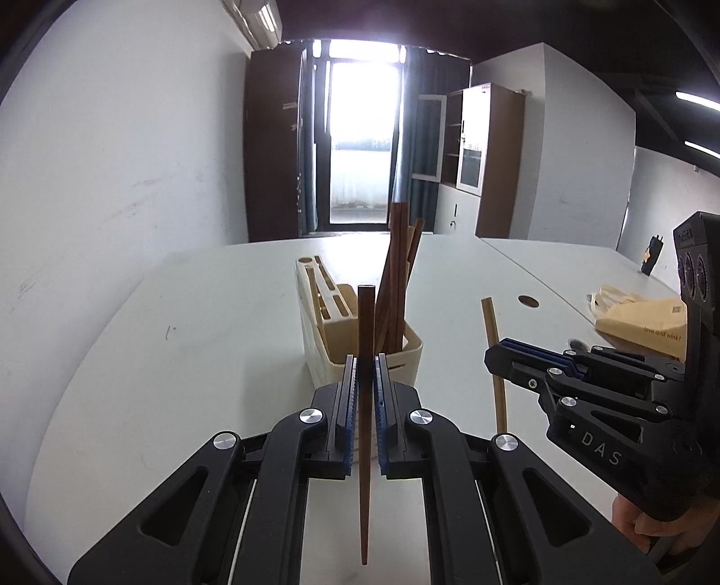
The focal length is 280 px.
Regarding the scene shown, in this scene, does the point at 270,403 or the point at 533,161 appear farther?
the point at 533,161

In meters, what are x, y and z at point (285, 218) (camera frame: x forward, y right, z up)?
(2.112, -0.637, 0.644)

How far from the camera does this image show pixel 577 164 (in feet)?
5.40

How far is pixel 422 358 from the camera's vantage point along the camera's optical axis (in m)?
0.42

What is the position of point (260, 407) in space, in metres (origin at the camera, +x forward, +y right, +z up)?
(0.325, -0.135, -0.142)

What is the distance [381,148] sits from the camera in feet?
9.28

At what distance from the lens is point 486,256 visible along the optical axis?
826 mm

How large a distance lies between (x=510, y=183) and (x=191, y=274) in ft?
7.72

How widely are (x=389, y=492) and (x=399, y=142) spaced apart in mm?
3111

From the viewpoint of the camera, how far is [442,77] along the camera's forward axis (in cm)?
223.4

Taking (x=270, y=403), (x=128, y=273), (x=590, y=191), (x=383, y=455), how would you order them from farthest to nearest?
(x=590, y=191) > (x=128, y=273) > (x=270, y=403) > (x=383, y=455)

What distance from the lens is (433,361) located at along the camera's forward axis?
0.42 metres

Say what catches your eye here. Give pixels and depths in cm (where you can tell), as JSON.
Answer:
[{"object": "slotted block", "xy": [326, 292], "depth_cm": 26.4}, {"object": "dark brown chopstick", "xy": [365, 323], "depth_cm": 11.7}, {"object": "tan paper bag", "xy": [643, 323]}, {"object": "bamboo chopstick", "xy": [493, 333], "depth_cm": 14.9}, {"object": "cream utensil holder", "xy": [396, 365], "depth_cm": 20.0}]

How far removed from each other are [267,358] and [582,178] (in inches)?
106.76

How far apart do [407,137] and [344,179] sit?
0.87 m

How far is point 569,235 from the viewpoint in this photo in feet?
6.49

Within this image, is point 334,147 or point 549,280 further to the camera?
point 334,147

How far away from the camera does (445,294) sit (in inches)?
23.62
